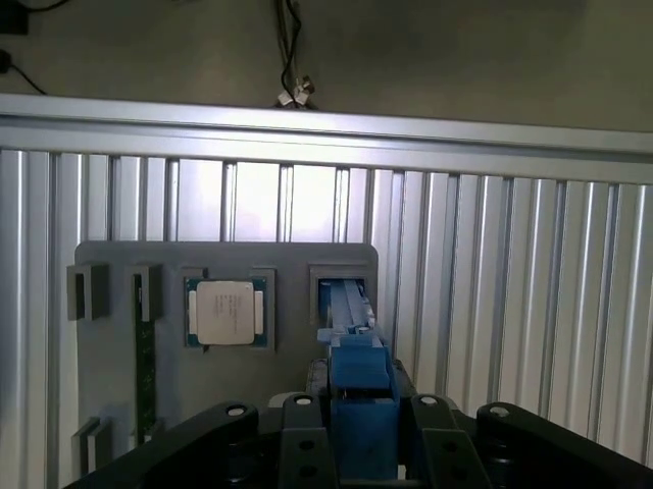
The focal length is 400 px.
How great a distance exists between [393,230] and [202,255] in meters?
0.133

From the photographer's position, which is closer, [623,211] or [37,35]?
[623,211]

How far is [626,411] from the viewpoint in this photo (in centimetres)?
29.9

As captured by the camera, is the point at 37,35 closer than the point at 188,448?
No

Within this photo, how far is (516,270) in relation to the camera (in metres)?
0.291

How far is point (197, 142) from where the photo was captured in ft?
0.902

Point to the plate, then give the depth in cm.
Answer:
(122, 357), 27.2 cm

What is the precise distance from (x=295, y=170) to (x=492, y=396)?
219 millimetres

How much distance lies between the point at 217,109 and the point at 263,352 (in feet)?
0.554

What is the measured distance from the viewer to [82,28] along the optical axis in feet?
3.450

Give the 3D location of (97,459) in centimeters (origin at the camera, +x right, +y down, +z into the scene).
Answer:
(-14.9, 13.8, 25.8)

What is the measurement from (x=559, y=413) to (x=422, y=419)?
26.3 cm

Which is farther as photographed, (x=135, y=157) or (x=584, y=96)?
(x=584, y=96)

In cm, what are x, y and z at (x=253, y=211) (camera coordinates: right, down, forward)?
(-5.0, -2.6, 28.0)

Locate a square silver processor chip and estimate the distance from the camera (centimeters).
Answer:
(227, 311), 26.2 centimeters

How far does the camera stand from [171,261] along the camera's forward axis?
270mm

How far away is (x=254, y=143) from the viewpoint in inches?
10.91

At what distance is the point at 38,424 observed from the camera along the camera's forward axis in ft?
0.912

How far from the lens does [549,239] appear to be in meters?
0.292
